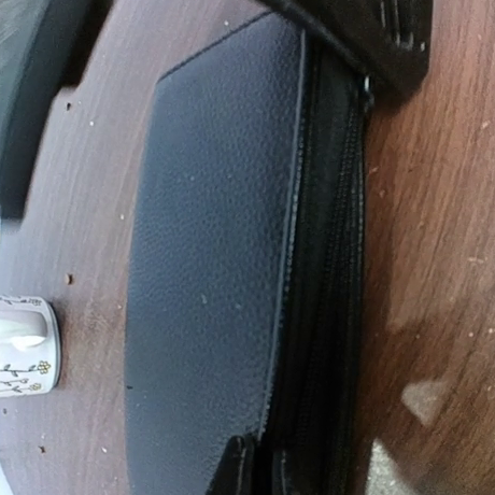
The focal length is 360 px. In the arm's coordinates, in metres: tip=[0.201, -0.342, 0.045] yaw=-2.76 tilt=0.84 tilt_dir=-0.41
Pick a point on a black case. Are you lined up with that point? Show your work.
Black case: at (244, 306)
Where the gripper would land if lowered vertically: (322, 423)
Offset right in the image ~ -0.008 m
Offset up in the image ~ 0.043 m
Image right, in the arm's axes = (cos(yaw), sin(yaw)) = (cos(-2.76), sin(-2.76)) = (-0.928, -0.372)
Image up, in the arm's axes = (-sin(yaw), cos(yaw)) = (0.372, -0.928)
Move = offset right * image right + offset up * image up = -0.008 * (-0.928, -0.372) + 0.043 * (0.372, -0.928) = (0.023, -0.037) m
Goal = tip + move = (0.201, -0.342) + (0.023, -0.037) = (0.224, -0.379) m
Length of the move = sqrt(0.023**2 + (-0.037)**2) = 0.044 m
Lined up (within 0.02 m)? 0.044 >= 0.02, so no
